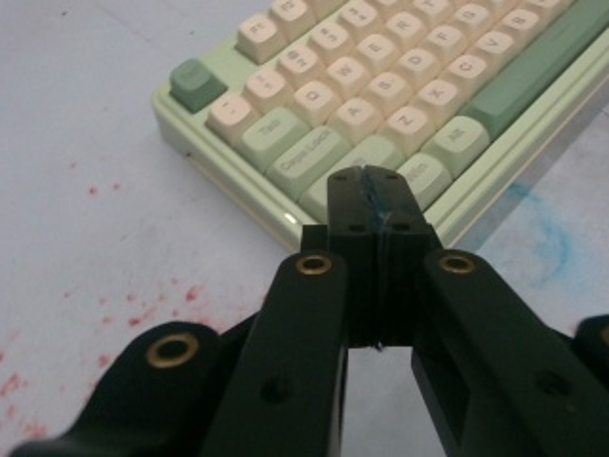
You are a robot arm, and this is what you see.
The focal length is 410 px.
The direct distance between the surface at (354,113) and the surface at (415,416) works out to 11.3 cm.
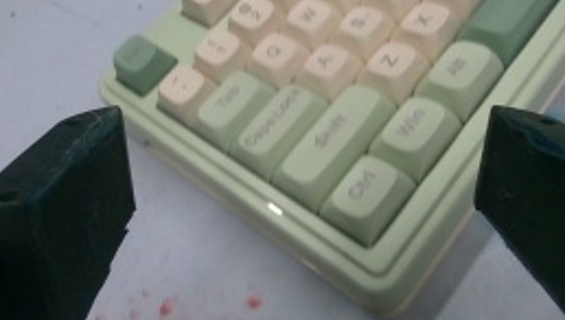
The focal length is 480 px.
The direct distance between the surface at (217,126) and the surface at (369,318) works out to 7.5 cm.
